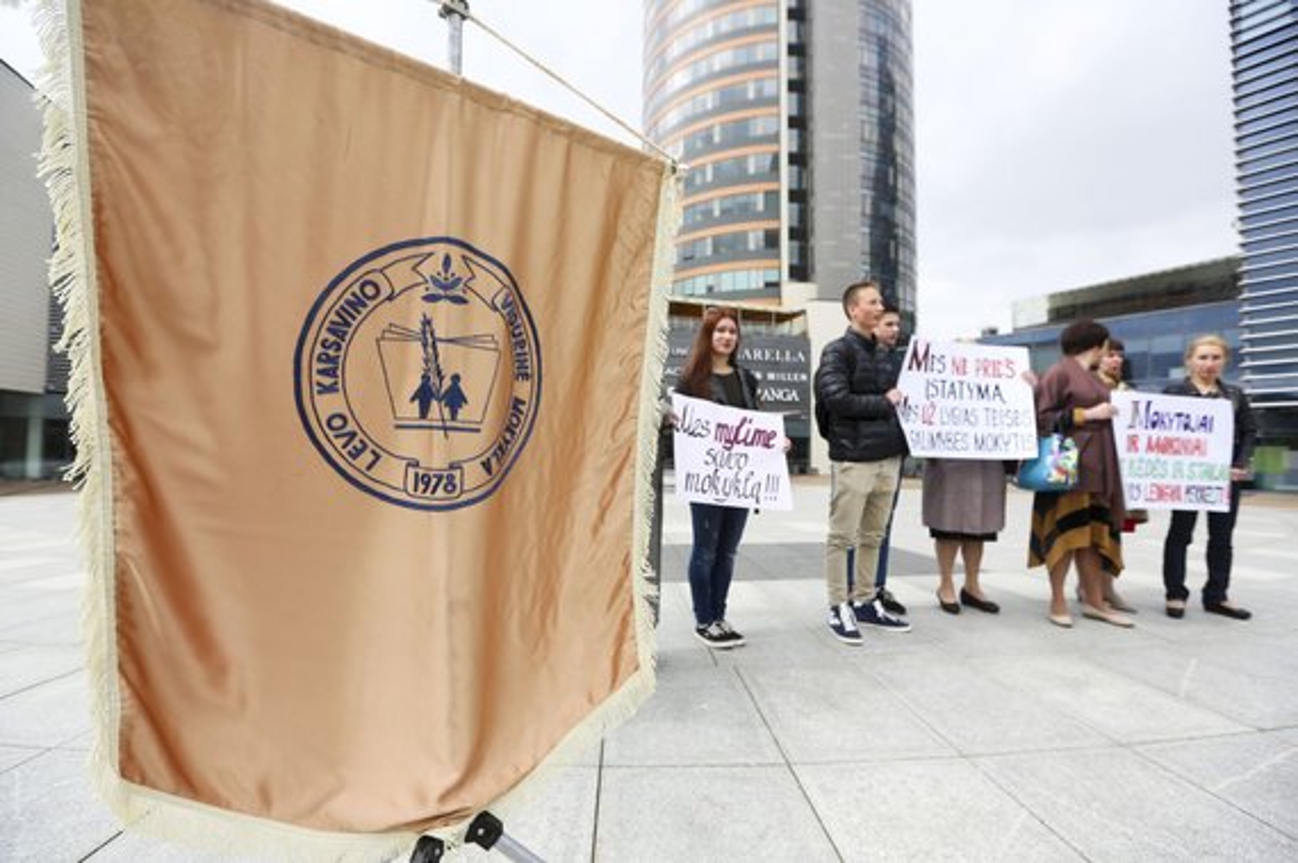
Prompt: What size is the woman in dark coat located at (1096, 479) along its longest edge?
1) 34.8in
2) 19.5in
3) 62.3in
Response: 3

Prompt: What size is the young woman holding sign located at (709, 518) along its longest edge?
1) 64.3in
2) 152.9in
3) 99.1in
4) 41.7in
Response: 1

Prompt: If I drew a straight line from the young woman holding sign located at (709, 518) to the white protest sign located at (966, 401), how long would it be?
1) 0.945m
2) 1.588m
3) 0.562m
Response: 2

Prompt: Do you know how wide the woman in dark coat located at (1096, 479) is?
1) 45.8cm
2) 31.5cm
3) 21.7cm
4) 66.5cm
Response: 1

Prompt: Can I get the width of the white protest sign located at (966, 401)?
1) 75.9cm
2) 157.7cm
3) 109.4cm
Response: 1

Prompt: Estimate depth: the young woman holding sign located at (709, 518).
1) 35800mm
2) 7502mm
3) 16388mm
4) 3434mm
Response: 4

